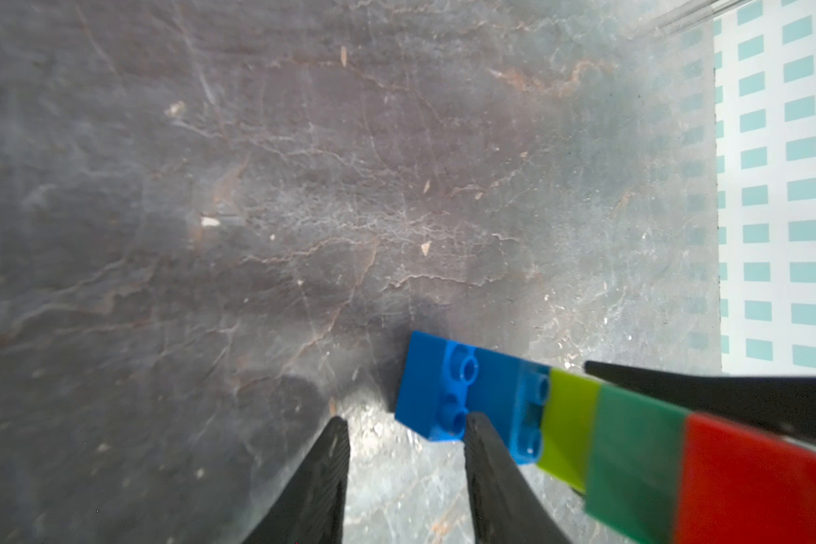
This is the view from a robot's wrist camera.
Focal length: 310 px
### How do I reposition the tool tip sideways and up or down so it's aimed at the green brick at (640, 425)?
5.8 cm to the right and 2.0 cm up.

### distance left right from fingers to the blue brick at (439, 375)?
1.3 cm to the right.

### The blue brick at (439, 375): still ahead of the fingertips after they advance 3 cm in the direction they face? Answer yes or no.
No.

